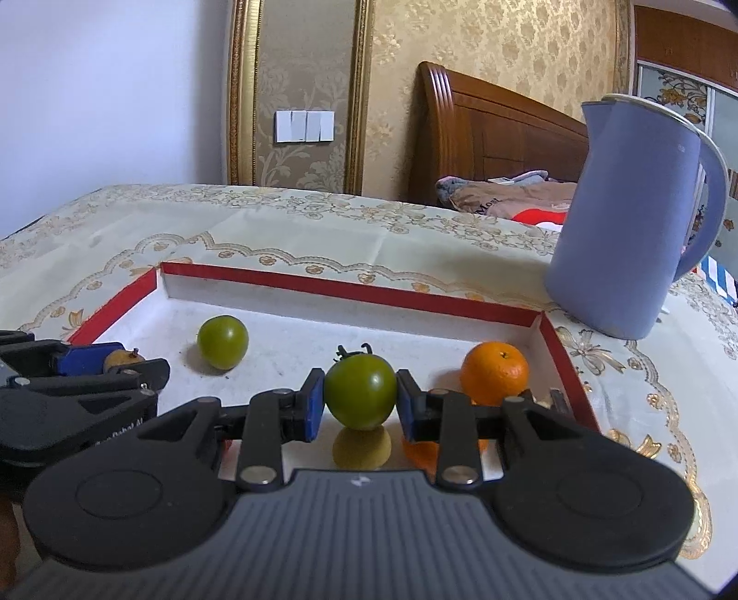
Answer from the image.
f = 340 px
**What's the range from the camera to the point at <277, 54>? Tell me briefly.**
About 28.5 inches from the camera.

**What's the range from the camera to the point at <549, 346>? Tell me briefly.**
About 8.5 inches from the camera.

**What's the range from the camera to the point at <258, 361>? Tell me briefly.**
About 8.6 inches from the camera.

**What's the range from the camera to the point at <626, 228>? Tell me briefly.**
About 9.6 inches from the camera.

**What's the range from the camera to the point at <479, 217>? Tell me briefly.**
About 21.0 inches from the camera.

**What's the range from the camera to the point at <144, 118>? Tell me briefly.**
About 27.1 inches from the camera.

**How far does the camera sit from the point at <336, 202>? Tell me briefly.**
About 20.8 inches from the camera.

